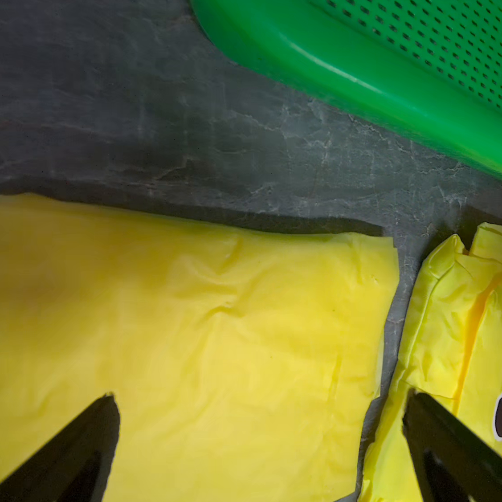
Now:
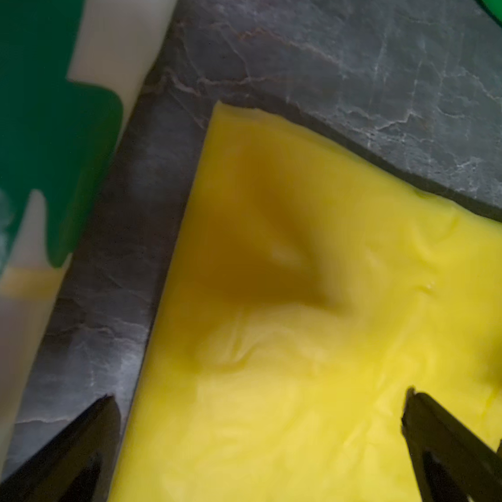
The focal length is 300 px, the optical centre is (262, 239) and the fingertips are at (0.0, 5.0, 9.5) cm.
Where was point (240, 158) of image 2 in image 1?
out of view
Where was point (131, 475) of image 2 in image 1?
out of view
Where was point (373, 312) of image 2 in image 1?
[172, 340]
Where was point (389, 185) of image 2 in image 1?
[158, 231]
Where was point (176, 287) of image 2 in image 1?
out of view
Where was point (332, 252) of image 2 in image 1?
[114, 298]
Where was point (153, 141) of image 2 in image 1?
out of view
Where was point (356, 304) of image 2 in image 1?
[149, 338]
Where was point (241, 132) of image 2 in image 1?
out of view
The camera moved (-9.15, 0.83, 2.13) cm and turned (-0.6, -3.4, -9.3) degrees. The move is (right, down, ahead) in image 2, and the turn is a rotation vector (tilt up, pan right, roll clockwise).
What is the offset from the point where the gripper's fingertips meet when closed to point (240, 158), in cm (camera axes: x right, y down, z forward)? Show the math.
Match in image 1: out of view, so can't triangulate
Estimated depth ~ 10.8 cm
Right of the camera ~ -0.8 cm
Down from the camera ~ -2.7 cm
Offset = (right, down, depth) - fingertips = (-0.8, -2.7, 10.8) - (0.0, 5.0, 9.5) = (-0.8, -7.7, 1.3) cm
Between the fingers? no
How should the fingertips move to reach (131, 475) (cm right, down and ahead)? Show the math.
Match in image 1: out of view, so can't triangulate
Estimated depth ~ 12.0 cm
Right of the camera ~ -5.3 cm
Down from the camera ~ 8.9 cm
Offset = (right, down, depth) - fingertips = (-5.3, 8.9, 12.0) - (0.0, 5.0, 9.5) = (-5.3, 3.9, 2.5) cm
Between the fingers? no
